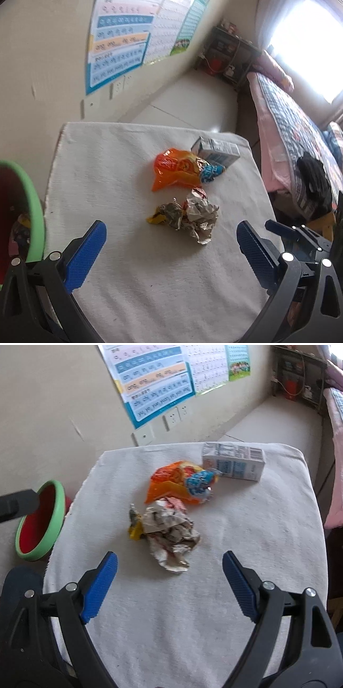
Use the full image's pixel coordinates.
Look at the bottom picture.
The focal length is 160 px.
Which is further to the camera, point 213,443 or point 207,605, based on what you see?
point 213,443

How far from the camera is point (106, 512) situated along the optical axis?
1.028 feet

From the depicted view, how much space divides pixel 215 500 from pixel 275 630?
0.794 feet

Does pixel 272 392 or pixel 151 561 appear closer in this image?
pixel 151 561

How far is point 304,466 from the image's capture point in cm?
25.7

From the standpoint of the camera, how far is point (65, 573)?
0.860ft

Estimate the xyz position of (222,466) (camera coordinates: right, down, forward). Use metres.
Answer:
(0.090, -0.087, 0.264)

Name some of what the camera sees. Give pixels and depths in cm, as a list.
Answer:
- small grey-white carton [234, 461]: 24.5 cm
- white cloth-covered table [264, 524]: 22.8 cm
- crumpled paper wad [171, 535]: 21.2 cm
- orange snack bag [179, 482]: 25.3 cm

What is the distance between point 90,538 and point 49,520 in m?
0.334

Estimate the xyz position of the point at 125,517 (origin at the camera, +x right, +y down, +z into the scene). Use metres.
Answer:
(-0.086, 0.002, 0.296)

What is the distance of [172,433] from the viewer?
2.372 feet

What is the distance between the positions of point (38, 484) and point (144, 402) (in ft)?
1.648

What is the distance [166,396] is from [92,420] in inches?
13.59

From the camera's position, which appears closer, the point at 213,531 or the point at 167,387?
the point at 213,531

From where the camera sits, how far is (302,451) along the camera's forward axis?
0.810m

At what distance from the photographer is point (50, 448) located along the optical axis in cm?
37.6

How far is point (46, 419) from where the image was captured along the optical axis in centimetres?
31.1

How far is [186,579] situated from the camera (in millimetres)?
219
